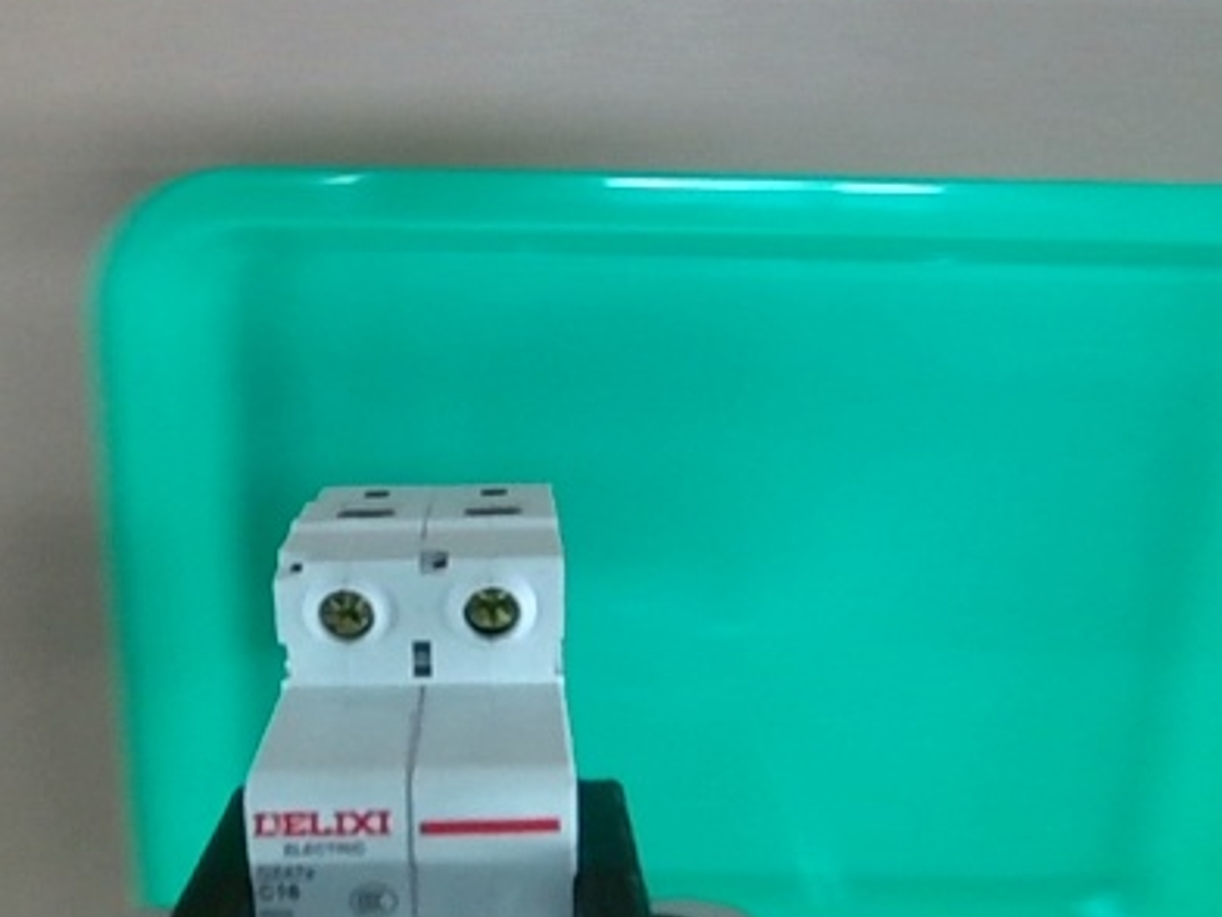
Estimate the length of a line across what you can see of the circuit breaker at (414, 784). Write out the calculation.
Physical span ≈ 3.6 cm
Endpoints: (247, 789), (574, 781)
Span in pixels = √((574 - 247)² + (789 - 781)²) = 327 px
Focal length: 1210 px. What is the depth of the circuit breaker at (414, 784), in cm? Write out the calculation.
Distance = focal length · physical span / span in pixels = 1210 · 3.6 / 327 = 13.3 cm
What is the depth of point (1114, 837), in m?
0.368
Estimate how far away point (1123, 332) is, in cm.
32.4
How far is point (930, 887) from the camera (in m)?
0.372
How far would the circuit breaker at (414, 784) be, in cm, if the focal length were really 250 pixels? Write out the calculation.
Distance = focal length · physical span / span in pixels = 250 · 3.6 / 327 = 2.8 cm
